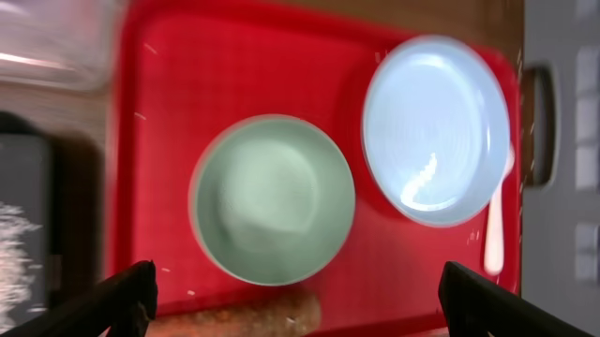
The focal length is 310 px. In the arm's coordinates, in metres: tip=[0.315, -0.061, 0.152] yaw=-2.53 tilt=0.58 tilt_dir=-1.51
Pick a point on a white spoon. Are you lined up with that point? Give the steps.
White spoon: pixel (494, 233)
Going straight down, the gripper lands at: (234, 215)
Offset right in the image ≈ 0.290 m
Offset up in the image ≈ -0.029 m
Image right, in the arm's axes = (cos(yaw), sin(yaw)) = (cos(-2.53), sin(-2.53)) = (-0.819, -0.574)
Image up, in the arm's axes = (-sin(yaw), cos(yaw)) = (0.574, -0.819)
Move = offset right × image right + offset up × image up = 0.290 × (-0.819, -0.574) + (-0.029) × (0.574, -0.819) = (-0.254, -0.143) m
New position = tip + move = (0.315, -0.061) + (-0.254, -0.143) = (0.061, -0.204) m
Distance to move = √((-0.254)² + (-0.143)²) = 0.291 m
Lined up (within 0.02 m)? 0.291 ≥ 0.02, so no
